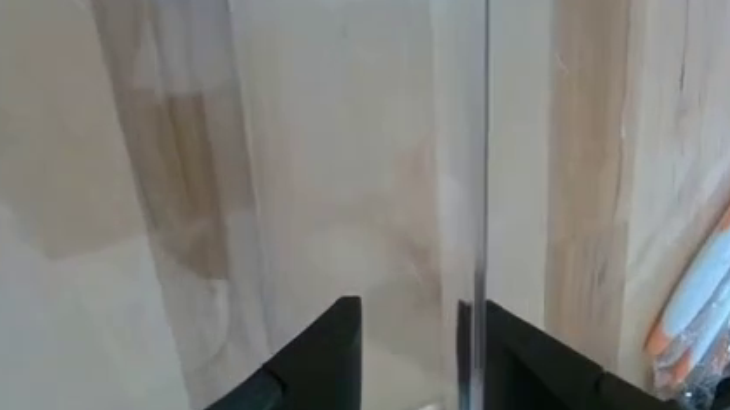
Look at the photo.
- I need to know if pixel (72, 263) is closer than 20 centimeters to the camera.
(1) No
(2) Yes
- (2) Yes
